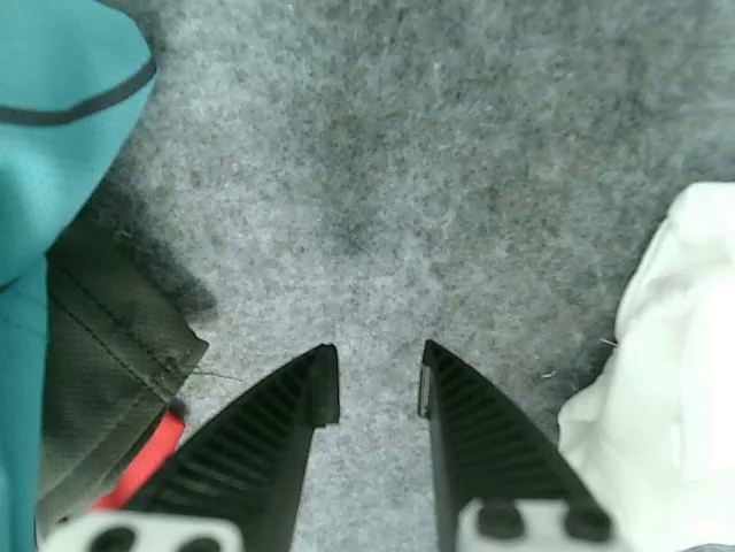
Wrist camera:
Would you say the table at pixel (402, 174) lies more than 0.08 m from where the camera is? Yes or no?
yes

